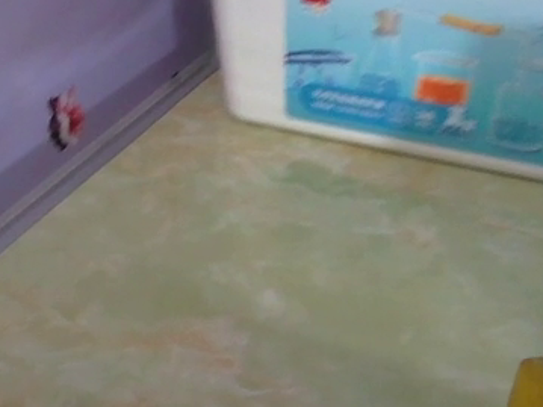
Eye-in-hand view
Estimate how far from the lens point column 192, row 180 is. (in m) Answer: approx. 0.334 meters
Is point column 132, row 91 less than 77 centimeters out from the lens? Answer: yes
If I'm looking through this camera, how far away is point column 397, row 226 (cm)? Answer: approx. 30.6 centimeters
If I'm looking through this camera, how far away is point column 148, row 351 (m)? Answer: approx. 0.239 meters
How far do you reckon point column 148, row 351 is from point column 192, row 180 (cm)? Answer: approx. 12.0 centimeters
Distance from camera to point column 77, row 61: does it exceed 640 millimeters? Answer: no
